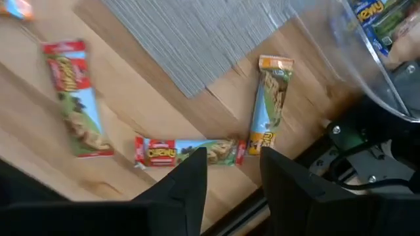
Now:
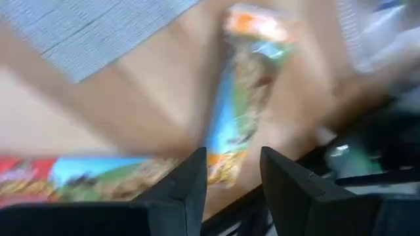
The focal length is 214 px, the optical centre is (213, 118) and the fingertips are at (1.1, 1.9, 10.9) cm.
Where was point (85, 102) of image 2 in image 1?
[192, 108]
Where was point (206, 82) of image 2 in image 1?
[250, 93]
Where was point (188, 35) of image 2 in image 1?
[240, 70]
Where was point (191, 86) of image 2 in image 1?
[242, 96]
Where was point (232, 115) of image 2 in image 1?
[265, 110]
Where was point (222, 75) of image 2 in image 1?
[258, 88]
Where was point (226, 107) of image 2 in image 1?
[261, 106]
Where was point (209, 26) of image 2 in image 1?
[251, 65]
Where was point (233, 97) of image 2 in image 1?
[265, 100]
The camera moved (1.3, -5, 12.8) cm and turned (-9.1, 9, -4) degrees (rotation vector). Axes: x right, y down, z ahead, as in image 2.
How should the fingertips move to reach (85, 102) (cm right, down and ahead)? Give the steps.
In image 1: (192, 108)
Lens distortion: small
Without the rotation = (192, 108) rotated by (9.1, -9, 4) degrees = (158, 70)
Shift in x = 158 - 85 = 73 px
Pixels from centre = 158 - 213 = -55 px
Depth = (focal length · move right - pixels from centre · move ahead) / shift = (214 · 1.3 - (-55) · 12.8) / 73 = (278.2 - (-704)) / 73 = 982.2 / 73 = 13.5 cm
Right of the camera = (x - centre x) · depth / focal length = (85 - 213) · 13.5 / 214 = -8.1 cm
Down from the camera = (y - centre y) · depth / focal length = (102 - 118) · 13.5 / 214 = -1.0 cm
From the fingertips = (right, down, depth) - fingertips = (-8.1, -1.0, 13.5) - (1.1, 1.9, 10.9) = (-9.2, -2.9, 2.6) cm
Would the fingertips close on that exact spot? no
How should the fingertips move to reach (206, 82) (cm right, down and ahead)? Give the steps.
In image 1: (250, 93)
Lens distortion: small
Without the rotation = (250, 93) rotated by (9.1, -9, 4) degrees = (219, 60)
Shift in y = 60 - 82 = -22 px
Pixels from centre = 60 - 118 = -58 px
Depth = (focal length · move down - pixels from centre · move ahead) / shift = (214 · (-5) - (-58) · 12.8) / (-22) = (-1070 - (-742.4)) / (-22) = -327.6 / (-22) = 14.9 cm
Right of the camera = (x - centre x) · depth / focal length = (206 - 213) · 14.9 / 214 = -0.5 cm
Down from the camera = (y - centre y) · depth / focal length = (82 - 118) · 14.9 / 214 = -2.5 cm
From the fingertips = (right, down, depth) - fingertips = (-0.5, -2.5, 14.9) - (1.1, 1.9, 10.9) = (-1.6, -4.4, 4.0) cm
Would the fingertips close on that exact spot? no
